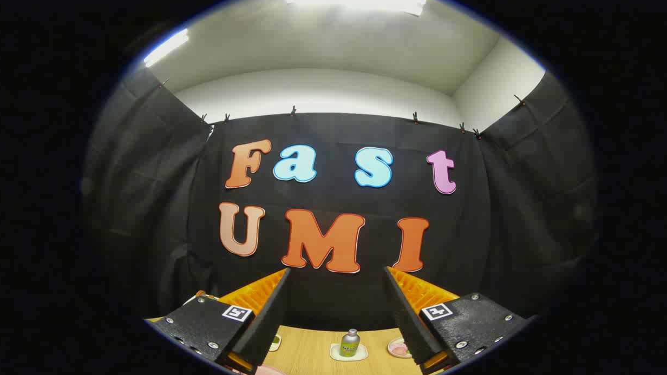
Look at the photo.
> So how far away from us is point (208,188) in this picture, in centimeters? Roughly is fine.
~85 cm
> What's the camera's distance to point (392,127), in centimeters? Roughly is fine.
~94 cm
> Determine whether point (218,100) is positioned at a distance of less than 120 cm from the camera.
no
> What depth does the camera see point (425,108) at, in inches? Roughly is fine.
~69 in
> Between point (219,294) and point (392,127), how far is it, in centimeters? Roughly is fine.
~149 cm
